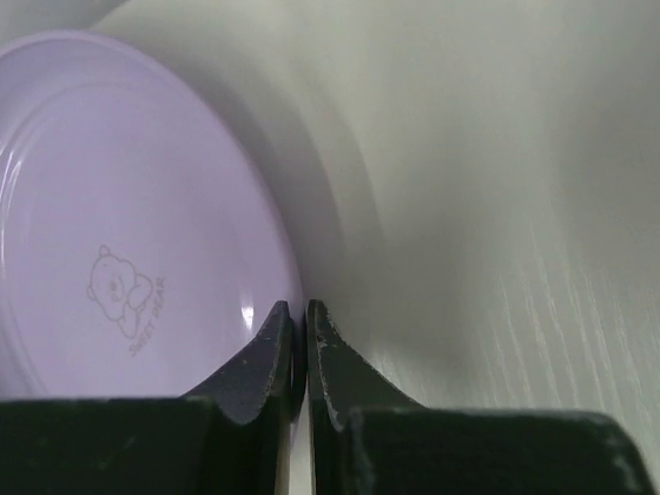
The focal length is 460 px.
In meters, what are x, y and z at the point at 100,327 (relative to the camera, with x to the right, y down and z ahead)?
(-0.094, 0.033, 0.186)

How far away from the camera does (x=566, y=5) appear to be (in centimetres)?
11.3

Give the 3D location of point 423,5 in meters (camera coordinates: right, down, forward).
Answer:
(0.026, -0.067, 0.128)

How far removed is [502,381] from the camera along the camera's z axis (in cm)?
13.2

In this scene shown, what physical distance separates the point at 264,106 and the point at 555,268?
3.97 inches

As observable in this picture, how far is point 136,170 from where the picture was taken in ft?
0.539

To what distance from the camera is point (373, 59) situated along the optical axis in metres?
0.136

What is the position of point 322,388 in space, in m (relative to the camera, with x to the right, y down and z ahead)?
(-0.001, 0.025, 0.081)

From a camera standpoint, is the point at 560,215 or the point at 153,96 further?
the point at 153,96

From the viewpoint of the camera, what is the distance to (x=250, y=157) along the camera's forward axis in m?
0.151

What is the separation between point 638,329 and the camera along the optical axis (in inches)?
4.55

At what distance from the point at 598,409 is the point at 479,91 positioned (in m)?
0.089

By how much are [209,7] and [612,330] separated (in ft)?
0.519

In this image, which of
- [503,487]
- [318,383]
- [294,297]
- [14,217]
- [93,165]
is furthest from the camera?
[14,217]

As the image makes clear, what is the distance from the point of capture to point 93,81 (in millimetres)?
164

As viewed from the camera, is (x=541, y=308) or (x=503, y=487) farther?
(x=541, y=308)

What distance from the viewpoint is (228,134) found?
0.490 feet

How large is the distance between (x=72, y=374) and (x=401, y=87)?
180mm

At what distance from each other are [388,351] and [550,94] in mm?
85

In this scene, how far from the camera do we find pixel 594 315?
0.119 meters

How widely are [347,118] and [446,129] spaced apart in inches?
1.20

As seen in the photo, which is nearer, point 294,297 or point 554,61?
point 554,61

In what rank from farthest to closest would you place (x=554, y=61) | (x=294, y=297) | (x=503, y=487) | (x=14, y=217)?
(x=14, y=217) > (x=294, y=297) > (x=554, y=61) > (x=503, y=487)
